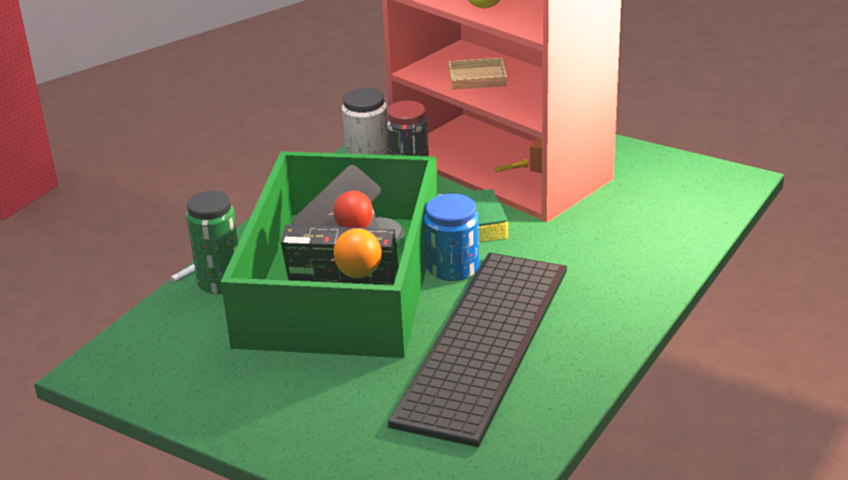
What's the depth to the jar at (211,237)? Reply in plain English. In camera coordinates, the jar at (211,237) has a depth of 2.08 meters.
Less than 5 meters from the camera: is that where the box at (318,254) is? Yes
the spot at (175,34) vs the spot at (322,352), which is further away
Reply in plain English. Seen from the camera, of the spot at (175,34) and the spot at (322,352) the further one is the spot at (175,34).
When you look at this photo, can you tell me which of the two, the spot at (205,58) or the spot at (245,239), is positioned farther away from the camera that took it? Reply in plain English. Between the spot at (205,58) and the spot at (245,239), the object deeper in the scene is the spot at (205,58).
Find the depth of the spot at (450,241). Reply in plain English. From where the picture was taken, the spot at (450,241) is about 2.11 meters away.
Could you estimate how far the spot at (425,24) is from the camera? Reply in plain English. The spot at (425,24) appears at a camera distance of 2.42 meters.
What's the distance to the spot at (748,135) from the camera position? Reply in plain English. Seen from the camera, the spot at (748,135) lies at a depth of 4.33 meters.
